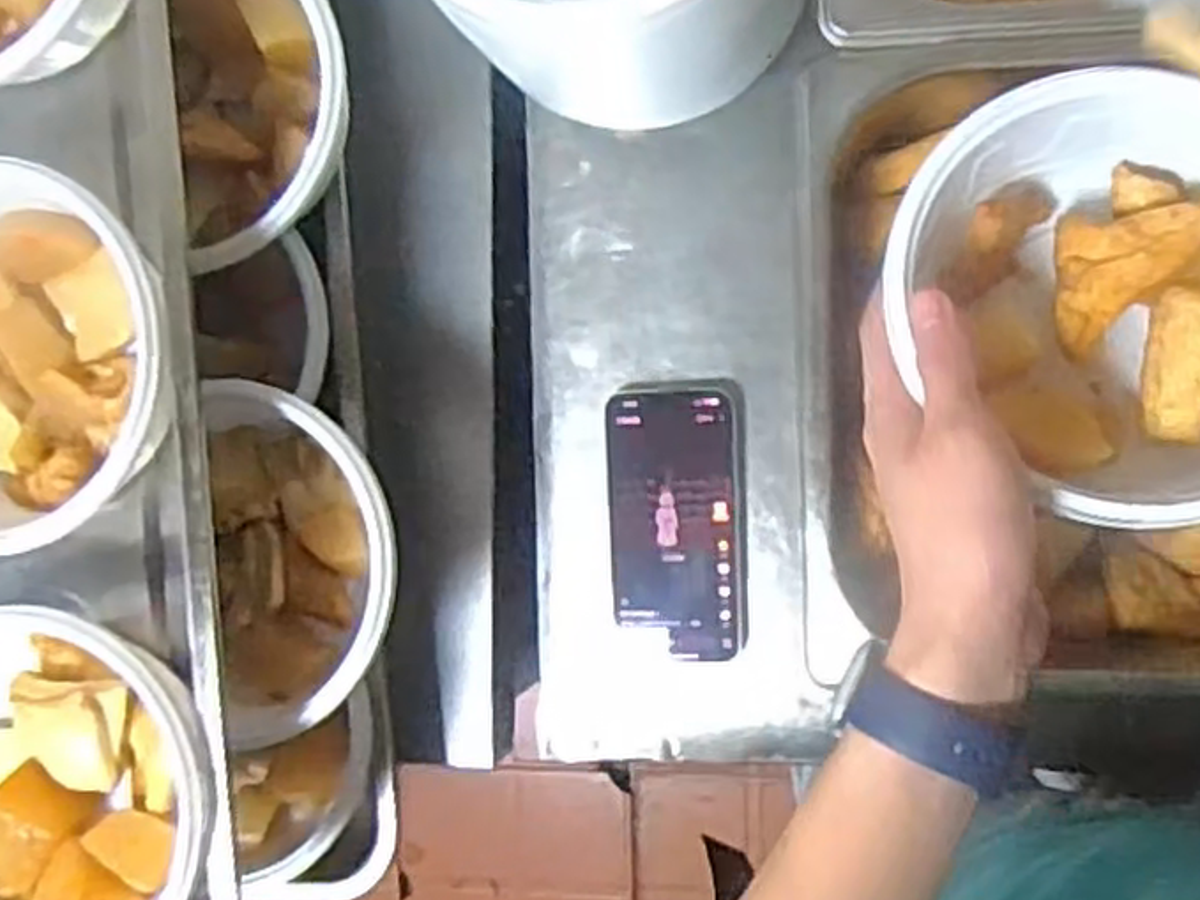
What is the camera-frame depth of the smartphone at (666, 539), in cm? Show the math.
Edges: (672, 382), (681, 661)
Physical span across the line of sight ≈ 14.7 cm
Span in pixels = sqrt((681 - 672)^2 + (661 - 382)^2) = 279 px
Focal length ≈ 1180 px
Distance from the camera = focal length * physical span / span in pixels = 1180 * 14.7 / 279 = 62.2 cm
